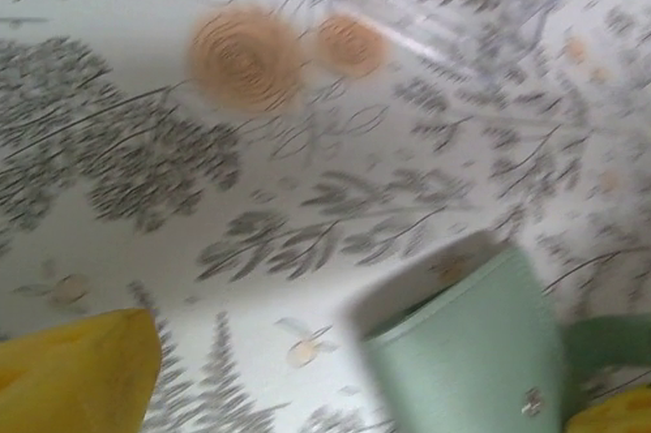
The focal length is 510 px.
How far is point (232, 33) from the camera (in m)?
0.18
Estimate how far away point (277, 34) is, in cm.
19.2
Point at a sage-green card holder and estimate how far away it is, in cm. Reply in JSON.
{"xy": [480, 376], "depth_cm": 17.8}
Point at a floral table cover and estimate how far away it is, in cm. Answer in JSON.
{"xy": [634, 148], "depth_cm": 25.9}
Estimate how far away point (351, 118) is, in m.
0.20
